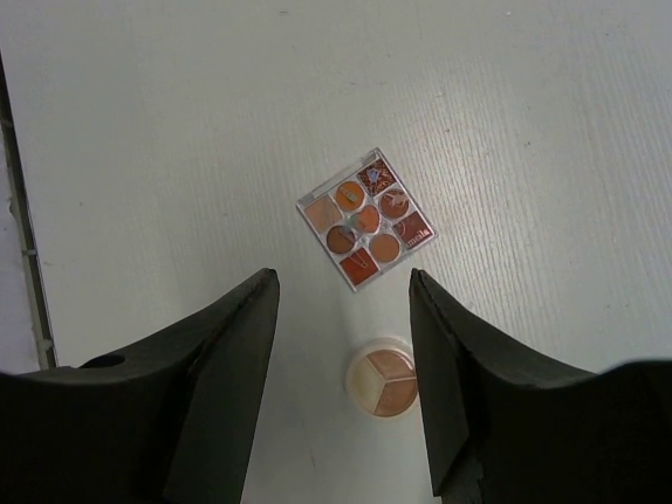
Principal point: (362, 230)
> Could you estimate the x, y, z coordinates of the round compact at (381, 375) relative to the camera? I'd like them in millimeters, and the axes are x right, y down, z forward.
12, 90, 283
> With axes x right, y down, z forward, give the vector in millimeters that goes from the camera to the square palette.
1, -10, 302
